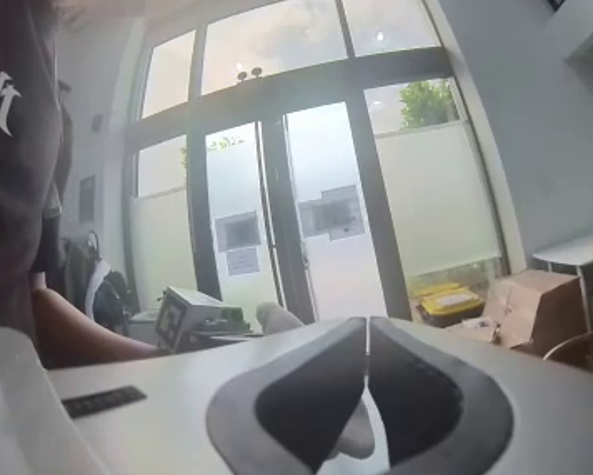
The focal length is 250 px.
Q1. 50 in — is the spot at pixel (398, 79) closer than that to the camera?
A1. No.

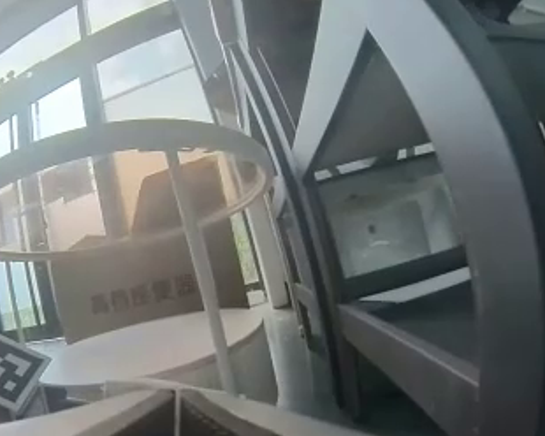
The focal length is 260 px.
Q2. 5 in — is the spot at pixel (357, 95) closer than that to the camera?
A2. No.

